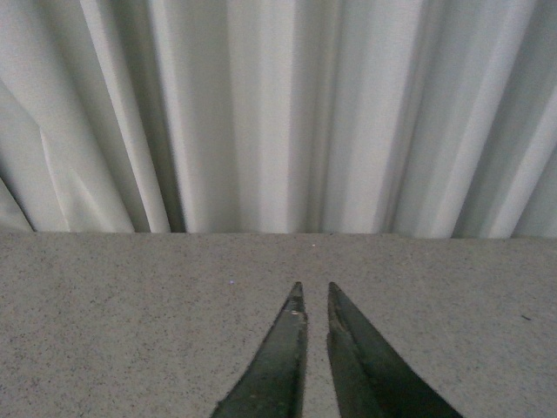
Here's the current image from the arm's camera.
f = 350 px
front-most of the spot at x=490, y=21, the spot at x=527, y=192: the spot at x=490, y=21
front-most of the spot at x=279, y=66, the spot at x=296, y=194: the spot at x=279, y=66
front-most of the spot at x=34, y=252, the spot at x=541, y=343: the spot at x=541, y=343
